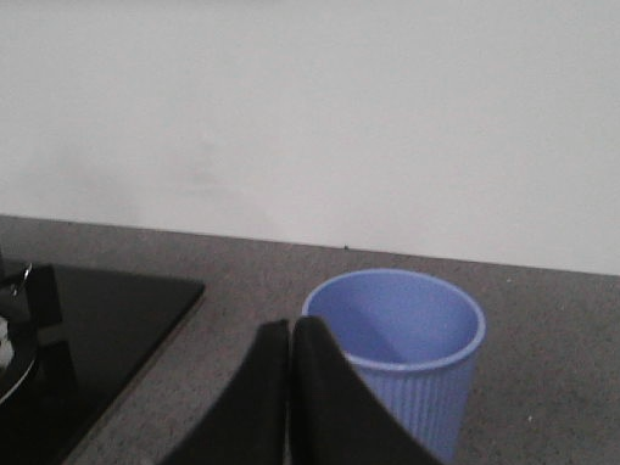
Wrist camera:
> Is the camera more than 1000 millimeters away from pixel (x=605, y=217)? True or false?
false
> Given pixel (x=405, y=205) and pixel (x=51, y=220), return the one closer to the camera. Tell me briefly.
Pixel (x=405, y=205), I think.
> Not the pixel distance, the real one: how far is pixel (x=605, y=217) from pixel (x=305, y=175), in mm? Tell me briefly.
About 257 millimeters, straight-line.
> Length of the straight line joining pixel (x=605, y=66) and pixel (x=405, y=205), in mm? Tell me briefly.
Somewhere around 191 millimeters.
